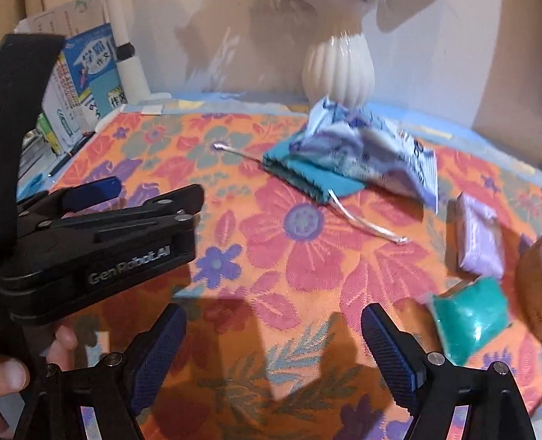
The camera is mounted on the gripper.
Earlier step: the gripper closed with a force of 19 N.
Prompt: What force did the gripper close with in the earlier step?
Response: The gripper closed with a force of 19 N.

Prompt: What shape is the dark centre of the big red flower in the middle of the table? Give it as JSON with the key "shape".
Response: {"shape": "round"}

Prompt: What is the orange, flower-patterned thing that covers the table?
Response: A tablecloth

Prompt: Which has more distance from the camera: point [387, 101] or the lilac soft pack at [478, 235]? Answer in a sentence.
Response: Point [387, 101] is more distant.

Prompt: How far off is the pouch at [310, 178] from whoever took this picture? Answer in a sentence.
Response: That's 7.5 in.

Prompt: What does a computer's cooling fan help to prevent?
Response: It helps to prevent the computer's parts from overheating.

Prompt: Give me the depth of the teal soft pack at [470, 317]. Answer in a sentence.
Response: It's about 3.9 in away.

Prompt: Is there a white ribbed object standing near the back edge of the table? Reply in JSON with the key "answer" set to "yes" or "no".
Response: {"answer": "yes"}

